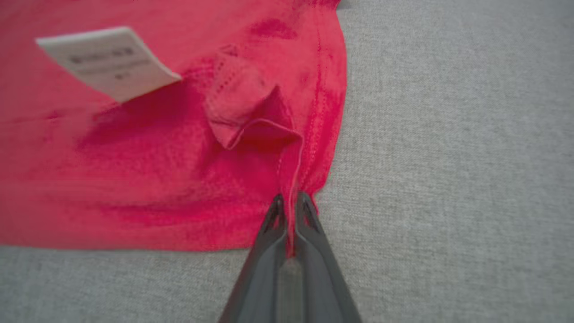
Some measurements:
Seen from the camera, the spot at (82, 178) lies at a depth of 0.108 meters.
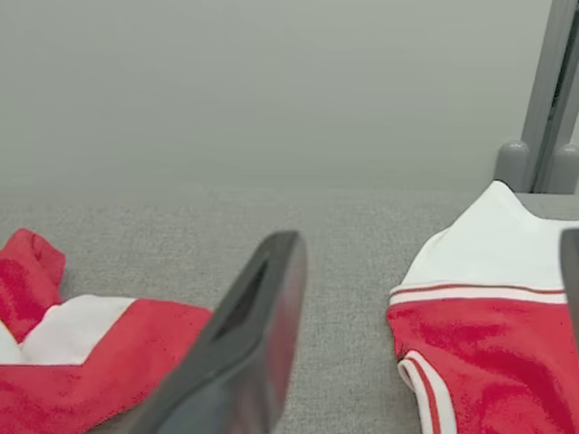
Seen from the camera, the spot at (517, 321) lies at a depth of 0.302 meters.
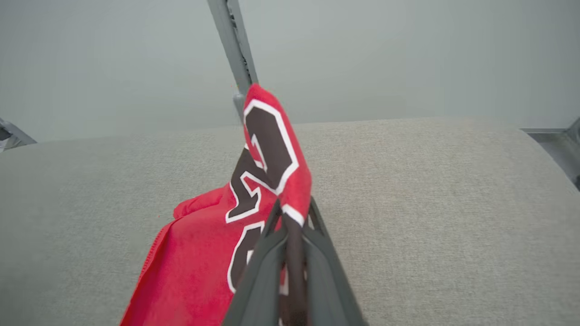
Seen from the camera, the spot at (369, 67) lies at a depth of 0.547 meters.
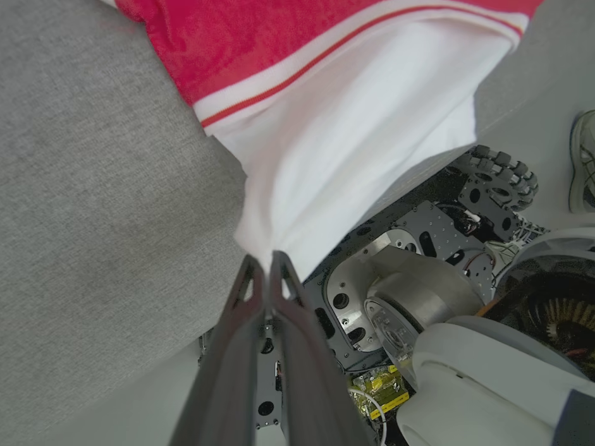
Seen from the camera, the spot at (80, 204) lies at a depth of 0.150 meters.
